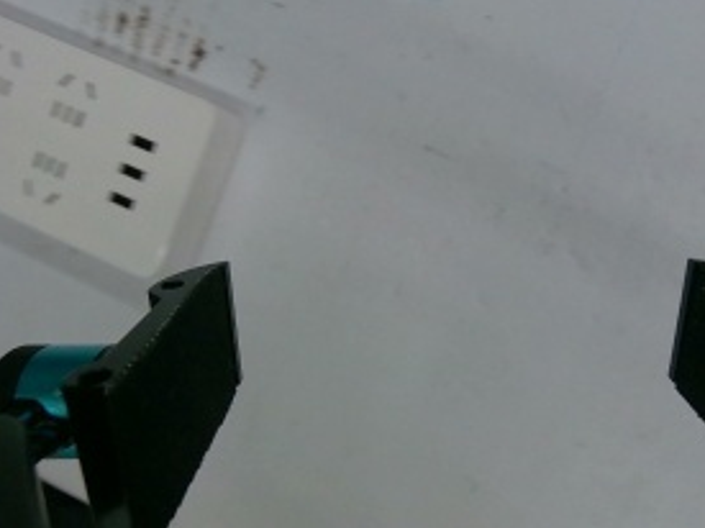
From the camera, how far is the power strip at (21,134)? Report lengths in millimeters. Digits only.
272
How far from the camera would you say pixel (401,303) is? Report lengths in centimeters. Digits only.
26.2
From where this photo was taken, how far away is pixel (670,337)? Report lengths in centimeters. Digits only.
23.5
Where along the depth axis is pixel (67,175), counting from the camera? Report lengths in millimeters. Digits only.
267
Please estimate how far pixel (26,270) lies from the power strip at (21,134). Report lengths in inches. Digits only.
2.9
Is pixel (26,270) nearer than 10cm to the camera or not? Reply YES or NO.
NO
